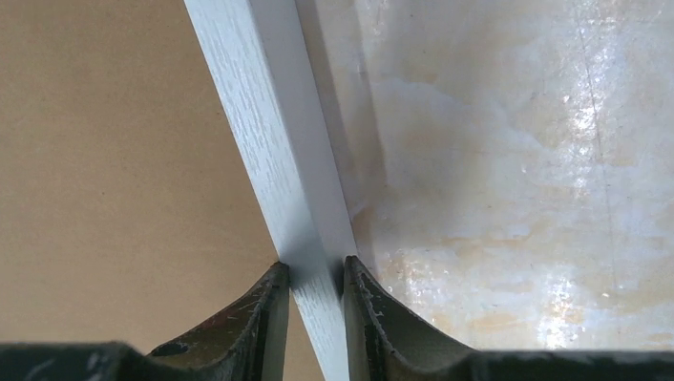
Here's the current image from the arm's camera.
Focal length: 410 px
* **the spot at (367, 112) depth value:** 130 mm
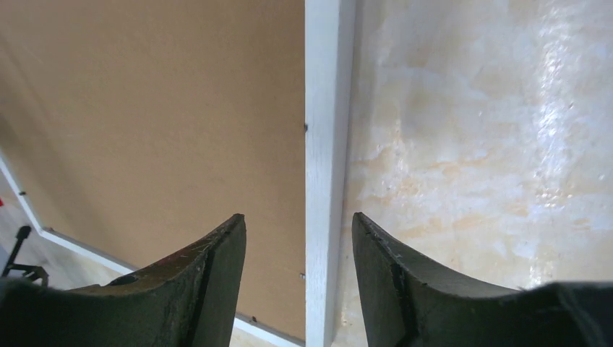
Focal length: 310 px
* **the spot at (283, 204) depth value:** 235 mm
